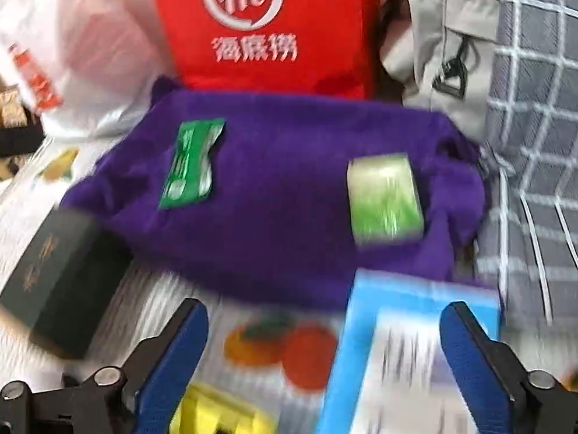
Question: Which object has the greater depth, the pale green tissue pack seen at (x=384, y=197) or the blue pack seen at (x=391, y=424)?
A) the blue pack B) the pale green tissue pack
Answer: B

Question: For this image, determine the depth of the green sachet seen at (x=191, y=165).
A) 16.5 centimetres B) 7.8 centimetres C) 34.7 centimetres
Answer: C

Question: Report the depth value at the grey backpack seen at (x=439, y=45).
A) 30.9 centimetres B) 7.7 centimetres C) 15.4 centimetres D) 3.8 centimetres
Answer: A

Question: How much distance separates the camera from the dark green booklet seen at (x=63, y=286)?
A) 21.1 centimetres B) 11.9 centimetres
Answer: A

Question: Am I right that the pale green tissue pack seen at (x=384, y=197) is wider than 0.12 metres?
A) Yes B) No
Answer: B

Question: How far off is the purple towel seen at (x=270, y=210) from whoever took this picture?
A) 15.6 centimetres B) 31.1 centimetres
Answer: B

